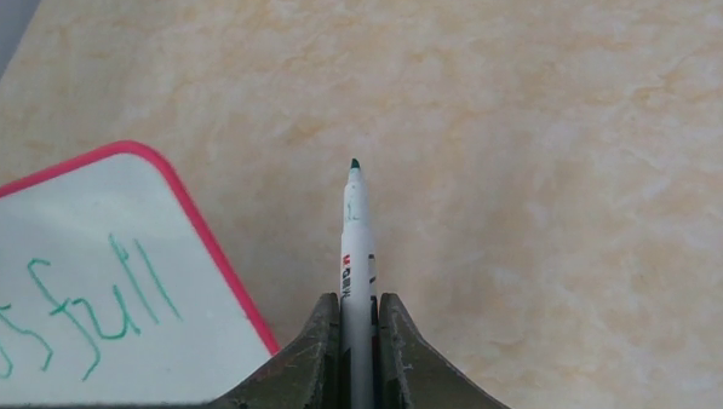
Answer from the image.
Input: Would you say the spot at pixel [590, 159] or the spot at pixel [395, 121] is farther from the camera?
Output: The spot at pixel [395, 121].
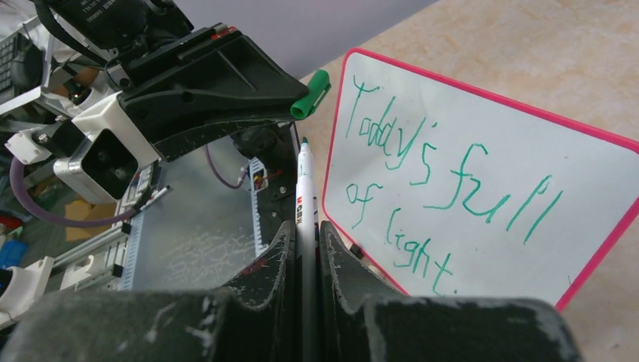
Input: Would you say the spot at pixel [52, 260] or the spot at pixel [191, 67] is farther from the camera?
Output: The spot at pixel [52, 260].
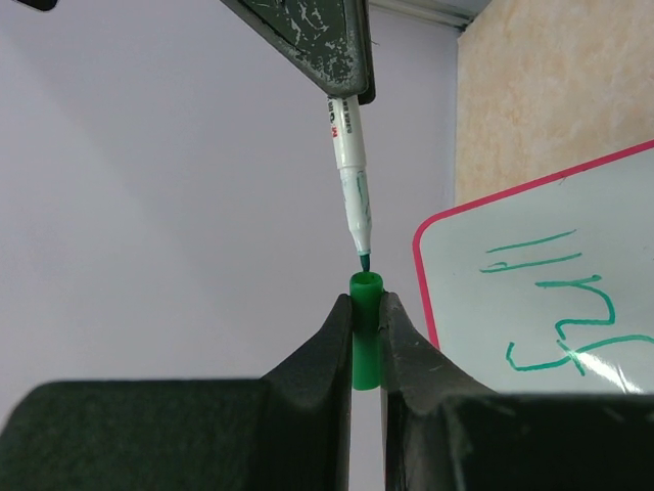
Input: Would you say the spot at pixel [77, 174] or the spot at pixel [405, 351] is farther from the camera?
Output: The spot at pixel [77, 174].
